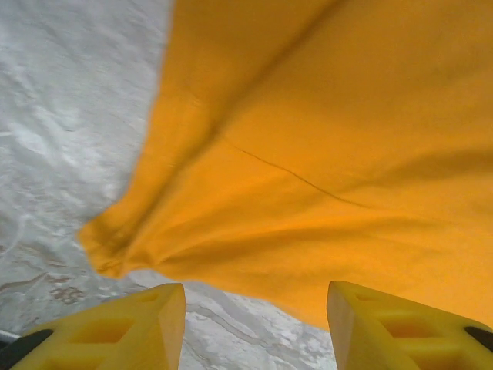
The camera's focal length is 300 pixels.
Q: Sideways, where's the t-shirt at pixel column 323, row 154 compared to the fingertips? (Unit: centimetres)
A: right: 3.9 cm
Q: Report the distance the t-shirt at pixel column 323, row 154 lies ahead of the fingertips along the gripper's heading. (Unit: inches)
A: about 3.6 in
